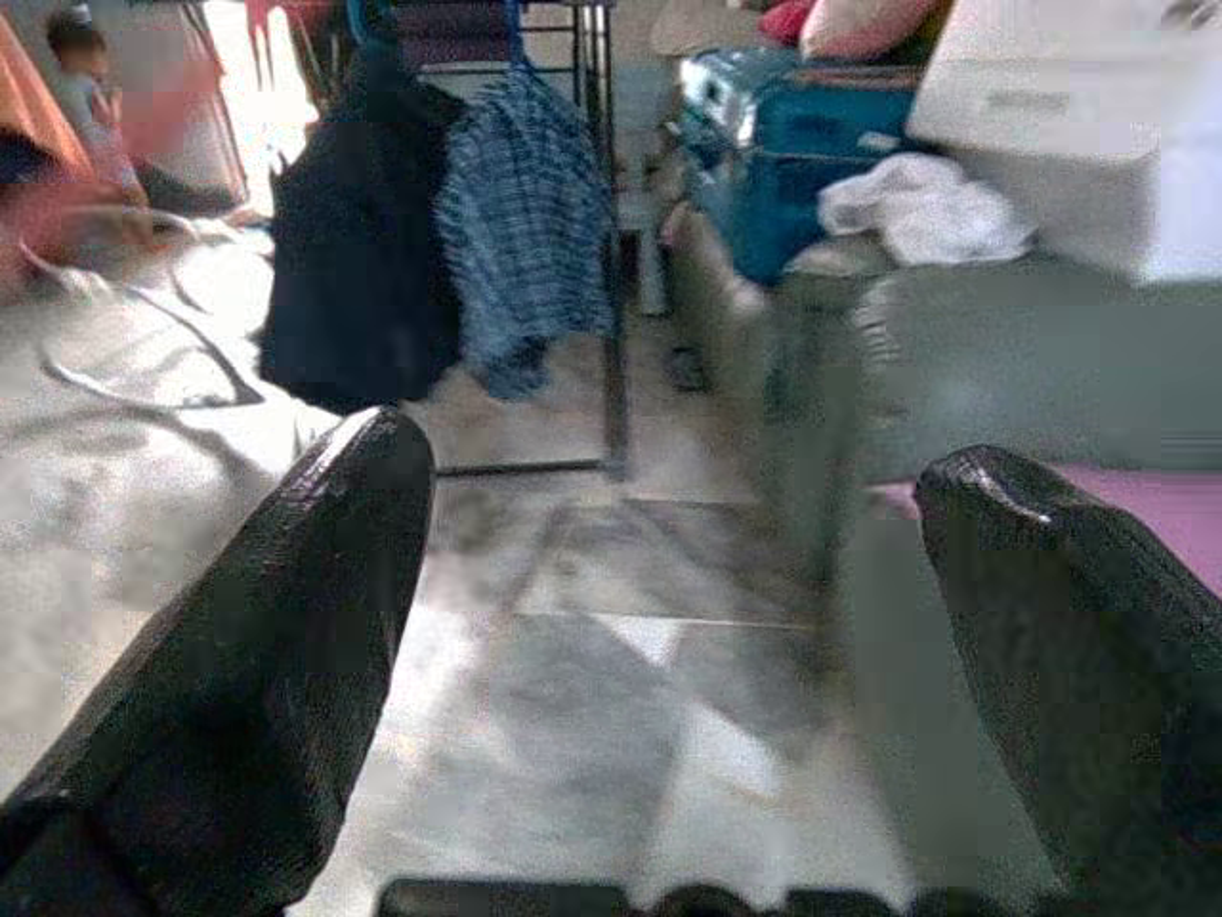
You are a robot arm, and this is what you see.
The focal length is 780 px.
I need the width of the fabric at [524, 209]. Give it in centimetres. 18.1
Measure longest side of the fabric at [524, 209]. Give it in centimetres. 26.8
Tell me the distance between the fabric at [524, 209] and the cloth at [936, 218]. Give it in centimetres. 44.2
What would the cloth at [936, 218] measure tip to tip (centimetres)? 22.0
